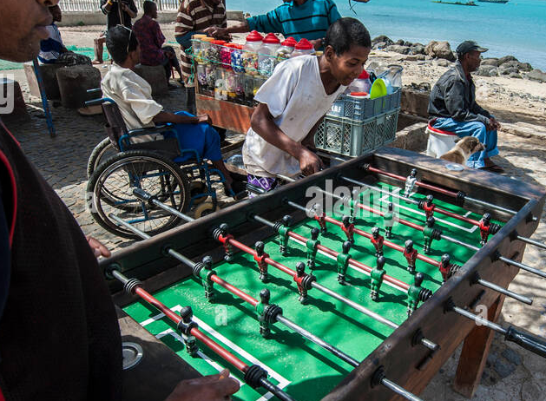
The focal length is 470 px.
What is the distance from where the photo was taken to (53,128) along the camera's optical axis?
8.33m

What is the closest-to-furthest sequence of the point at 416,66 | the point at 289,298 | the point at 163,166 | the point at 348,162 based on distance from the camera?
the point at 289,298, the point at 348,162, the point at 163,166, the point at 416,66

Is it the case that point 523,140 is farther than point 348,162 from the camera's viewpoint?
Yes

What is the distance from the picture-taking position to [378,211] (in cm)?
324

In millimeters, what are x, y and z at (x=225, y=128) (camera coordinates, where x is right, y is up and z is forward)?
(-631, 1018, 7227)

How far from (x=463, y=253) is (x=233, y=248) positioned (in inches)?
55.0

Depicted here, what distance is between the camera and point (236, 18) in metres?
21.8

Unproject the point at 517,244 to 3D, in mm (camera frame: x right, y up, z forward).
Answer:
(1516, -269, 2660)

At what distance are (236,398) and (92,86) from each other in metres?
9.00

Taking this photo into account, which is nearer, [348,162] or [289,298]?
[289,298]

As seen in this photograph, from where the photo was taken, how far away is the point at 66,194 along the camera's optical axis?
6.06m

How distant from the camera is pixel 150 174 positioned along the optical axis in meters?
5.20

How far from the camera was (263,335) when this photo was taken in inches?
81.2

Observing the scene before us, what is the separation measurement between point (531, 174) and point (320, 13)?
393 cm

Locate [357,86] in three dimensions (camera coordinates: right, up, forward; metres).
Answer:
(0.98, 1.27, 5.31)

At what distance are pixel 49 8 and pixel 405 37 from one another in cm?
3420

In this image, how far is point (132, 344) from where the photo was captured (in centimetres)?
157

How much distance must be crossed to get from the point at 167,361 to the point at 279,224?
1.49m

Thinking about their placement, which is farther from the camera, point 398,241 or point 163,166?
point 163,166

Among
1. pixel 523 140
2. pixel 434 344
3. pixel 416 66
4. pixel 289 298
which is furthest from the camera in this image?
pixel 416 66

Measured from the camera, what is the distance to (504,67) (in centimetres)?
1887

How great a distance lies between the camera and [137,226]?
5.58 m

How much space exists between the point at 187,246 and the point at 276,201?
714 mm
